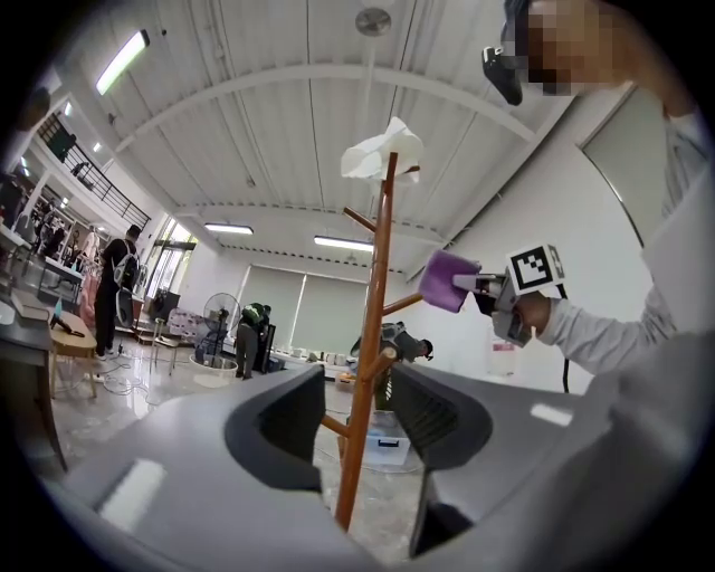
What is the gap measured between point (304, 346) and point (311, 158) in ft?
11.82

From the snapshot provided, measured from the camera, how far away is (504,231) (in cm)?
145.0

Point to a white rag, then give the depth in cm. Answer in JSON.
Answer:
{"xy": [382, 151], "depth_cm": 37.3}

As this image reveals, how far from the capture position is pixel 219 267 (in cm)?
383.4

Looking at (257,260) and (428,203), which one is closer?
(428,203)

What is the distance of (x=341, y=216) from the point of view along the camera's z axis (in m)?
2.49

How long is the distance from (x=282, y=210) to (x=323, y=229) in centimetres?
78.3

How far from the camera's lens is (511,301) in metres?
0.20

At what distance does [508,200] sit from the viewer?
1.37 m

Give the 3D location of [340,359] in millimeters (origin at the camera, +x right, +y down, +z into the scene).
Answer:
(-453, 1686, 3577)

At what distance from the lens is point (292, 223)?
2845mm

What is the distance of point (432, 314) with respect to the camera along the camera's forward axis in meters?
2.73

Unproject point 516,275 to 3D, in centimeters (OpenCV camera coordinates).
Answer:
(22.4, -1.3, 19.0)

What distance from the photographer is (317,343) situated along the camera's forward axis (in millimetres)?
3702

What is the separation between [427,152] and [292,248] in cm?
334.0

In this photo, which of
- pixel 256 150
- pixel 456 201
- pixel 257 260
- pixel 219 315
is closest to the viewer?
pixel 256 150

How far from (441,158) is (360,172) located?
166.7 cm

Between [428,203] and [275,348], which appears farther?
[275,348]
